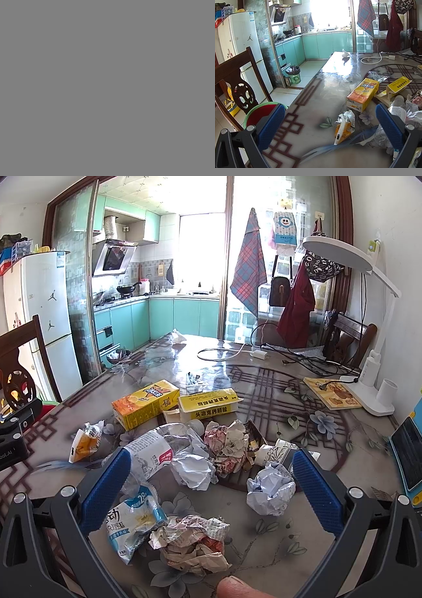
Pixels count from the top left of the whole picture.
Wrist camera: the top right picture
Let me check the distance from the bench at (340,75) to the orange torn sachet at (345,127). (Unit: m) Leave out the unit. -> 0.312
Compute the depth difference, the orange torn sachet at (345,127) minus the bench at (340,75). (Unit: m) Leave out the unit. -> -0.277
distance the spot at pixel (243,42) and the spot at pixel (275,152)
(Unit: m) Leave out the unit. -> 1.579
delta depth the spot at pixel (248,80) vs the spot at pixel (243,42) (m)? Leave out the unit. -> 0.186
